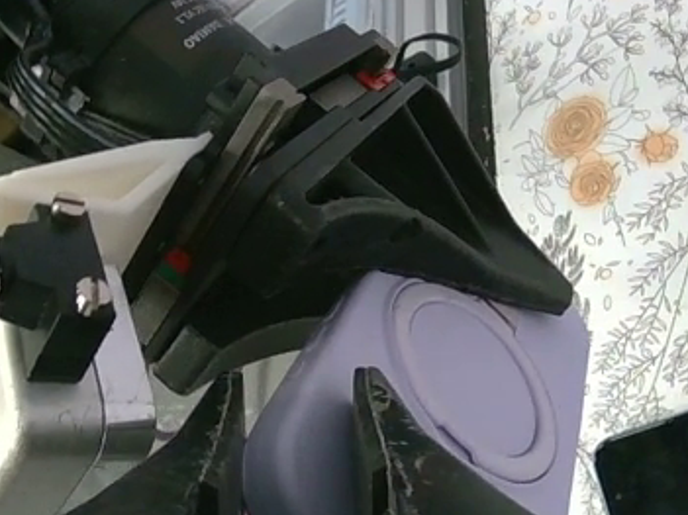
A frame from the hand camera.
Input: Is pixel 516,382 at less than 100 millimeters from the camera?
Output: no
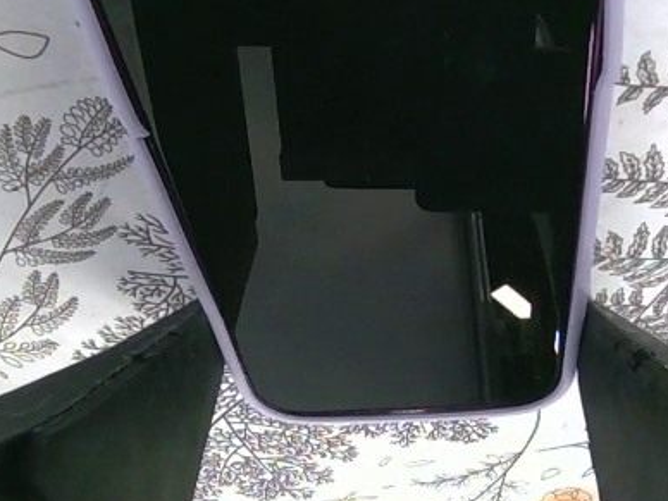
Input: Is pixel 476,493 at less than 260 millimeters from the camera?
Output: yes
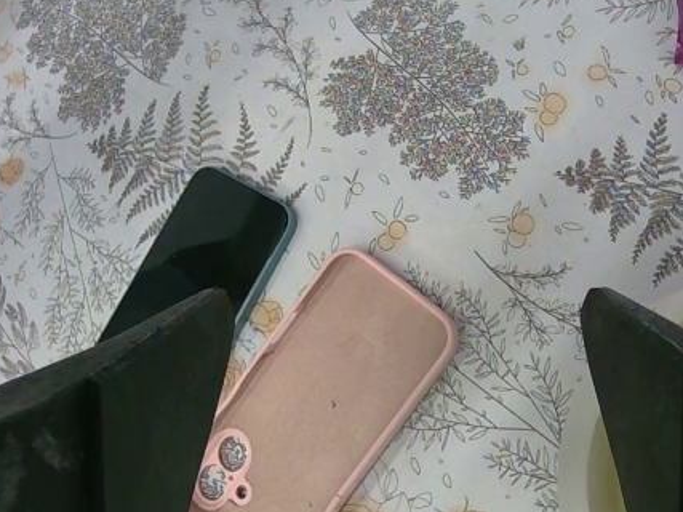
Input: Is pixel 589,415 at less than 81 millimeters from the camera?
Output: no
